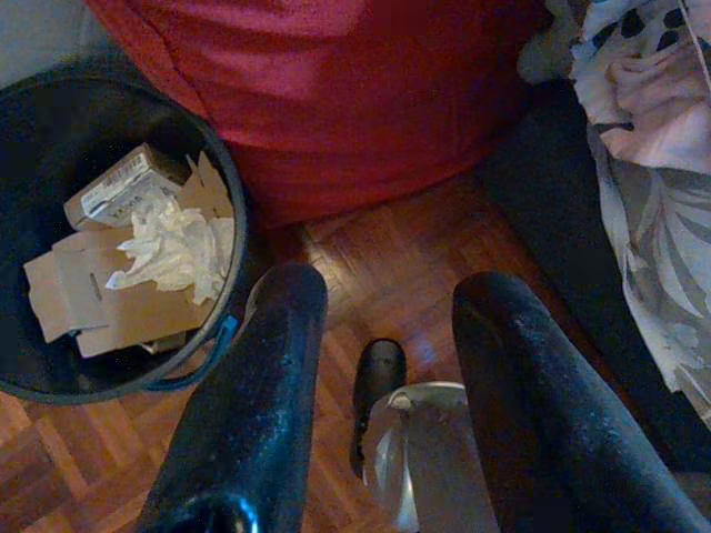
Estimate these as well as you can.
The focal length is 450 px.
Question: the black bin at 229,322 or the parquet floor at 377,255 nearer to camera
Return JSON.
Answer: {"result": "black bin"}

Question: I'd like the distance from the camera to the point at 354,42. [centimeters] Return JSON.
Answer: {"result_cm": 33.3}

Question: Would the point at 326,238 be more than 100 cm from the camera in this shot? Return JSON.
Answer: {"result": false}

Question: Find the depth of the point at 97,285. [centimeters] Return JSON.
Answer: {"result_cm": 50.2}

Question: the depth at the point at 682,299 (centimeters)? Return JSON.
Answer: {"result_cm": 40.0}

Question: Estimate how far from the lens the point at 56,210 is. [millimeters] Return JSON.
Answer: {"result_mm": 527}

